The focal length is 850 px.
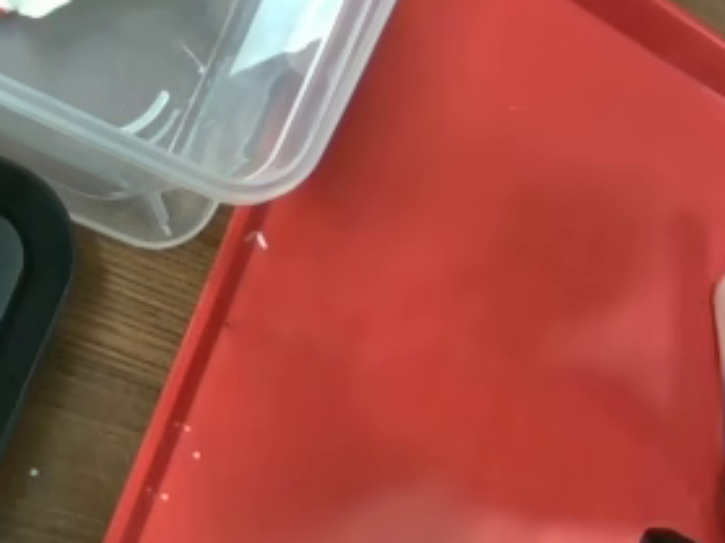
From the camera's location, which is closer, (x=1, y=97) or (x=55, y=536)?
(x=1, y=97)

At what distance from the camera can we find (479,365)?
33.4cm

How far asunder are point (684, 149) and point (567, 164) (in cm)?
6.3

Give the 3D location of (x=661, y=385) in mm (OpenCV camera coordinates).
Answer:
(123, 48, 377)

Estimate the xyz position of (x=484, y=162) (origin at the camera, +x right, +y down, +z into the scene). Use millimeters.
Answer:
(45, -42, 336)

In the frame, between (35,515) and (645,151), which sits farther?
(645,151)

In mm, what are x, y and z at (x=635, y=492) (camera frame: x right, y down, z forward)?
(111, 91, 370)

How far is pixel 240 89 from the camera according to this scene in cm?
24.4

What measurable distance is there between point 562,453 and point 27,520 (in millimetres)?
209

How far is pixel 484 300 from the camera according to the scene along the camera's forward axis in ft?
1.100

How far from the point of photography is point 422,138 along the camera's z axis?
1.059 feet

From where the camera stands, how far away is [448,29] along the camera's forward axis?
328 mm

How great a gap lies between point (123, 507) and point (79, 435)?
1.10 inches

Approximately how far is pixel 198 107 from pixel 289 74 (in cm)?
7.8

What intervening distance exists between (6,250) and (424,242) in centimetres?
15.2

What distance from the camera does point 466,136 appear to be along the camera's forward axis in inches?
13.06

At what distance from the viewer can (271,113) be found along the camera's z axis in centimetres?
20.4

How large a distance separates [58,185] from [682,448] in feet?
0.921

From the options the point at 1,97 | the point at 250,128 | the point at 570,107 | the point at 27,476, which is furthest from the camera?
the point at 570,107

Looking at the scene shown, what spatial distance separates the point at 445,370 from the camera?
327 mm

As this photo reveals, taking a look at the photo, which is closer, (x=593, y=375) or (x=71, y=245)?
(x=71, y=245)

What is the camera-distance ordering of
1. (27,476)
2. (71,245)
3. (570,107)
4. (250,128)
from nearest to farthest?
(250,128) < (71,245) < (27,476) < (570,107)

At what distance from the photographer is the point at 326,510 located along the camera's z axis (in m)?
0.303
